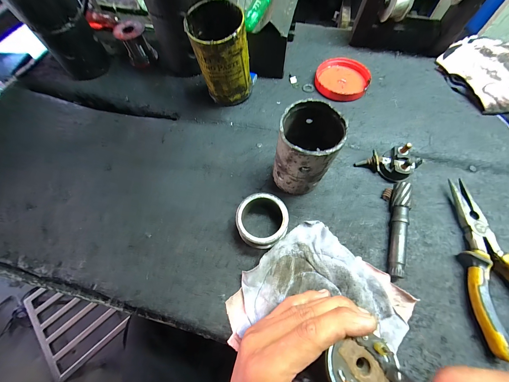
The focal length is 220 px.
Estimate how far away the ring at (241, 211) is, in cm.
26.6
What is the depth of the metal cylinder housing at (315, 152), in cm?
25.8
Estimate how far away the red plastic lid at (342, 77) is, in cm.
37.1
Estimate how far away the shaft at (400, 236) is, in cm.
26.3
